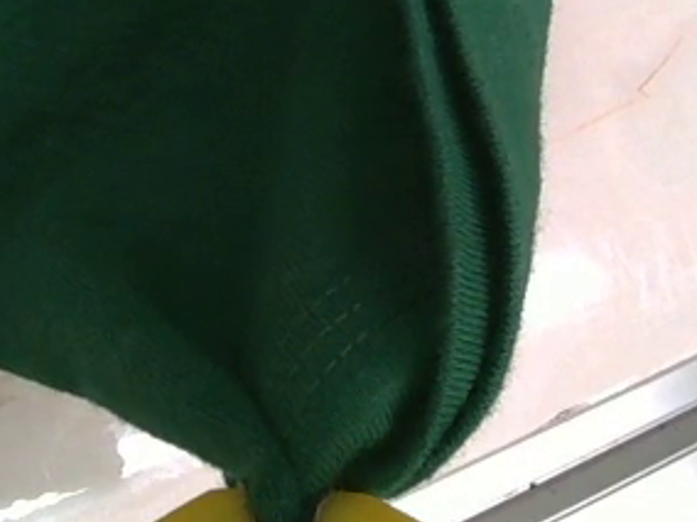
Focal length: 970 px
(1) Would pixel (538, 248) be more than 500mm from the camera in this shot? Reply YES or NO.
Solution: NO.
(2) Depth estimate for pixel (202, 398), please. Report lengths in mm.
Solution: About 109mm.
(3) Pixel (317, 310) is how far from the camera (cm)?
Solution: About 9.6cm.
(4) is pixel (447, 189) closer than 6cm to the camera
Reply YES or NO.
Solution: NO.
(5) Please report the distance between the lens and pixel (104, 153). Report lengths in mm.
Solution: About 143mm.
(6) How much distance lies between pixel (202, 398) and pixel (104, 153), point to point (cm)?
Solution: About 5.1cm.
